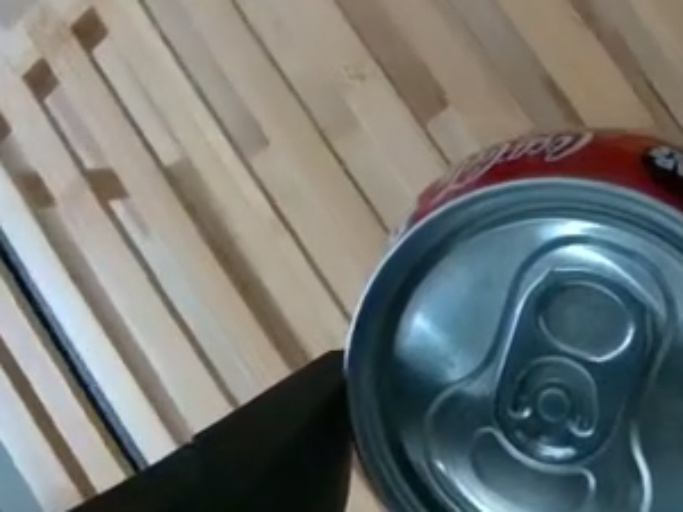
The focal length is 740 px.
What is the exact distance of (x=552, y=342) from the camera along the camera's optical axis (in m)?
0.087

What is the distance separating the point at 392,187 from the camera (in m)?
0.224

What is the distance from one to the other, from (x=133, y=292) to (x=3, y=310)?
6.0 centimetres

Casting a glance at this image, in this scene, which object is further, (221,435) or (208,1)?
(208,1)

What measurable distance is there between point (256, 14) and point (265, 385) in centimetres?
12.0

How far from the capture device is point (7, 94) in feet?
0.926

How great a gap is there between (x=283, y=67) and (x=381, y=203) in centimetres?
5.4

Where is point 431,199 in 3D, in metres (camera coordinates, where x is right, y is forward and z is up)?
(0.012, 0.096, 0.007)

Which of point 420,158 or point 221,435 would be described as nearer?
point 221,435

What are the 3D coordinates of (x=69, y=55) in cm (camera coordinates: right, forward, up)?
(-9.1, 26.8, 6.9)

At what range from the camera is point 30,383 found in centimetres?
29.8

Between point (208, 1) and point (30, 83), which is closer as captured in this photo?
point (208, 1)

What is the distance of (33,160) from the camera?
28.1cm

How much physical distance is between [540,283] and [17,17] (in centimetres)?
49.3

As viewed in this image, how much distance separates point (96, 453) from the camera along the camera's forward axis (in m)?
0.288

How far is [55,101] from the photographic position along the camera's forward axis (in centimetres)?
27.7

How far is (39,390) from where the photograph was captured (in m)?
0.296
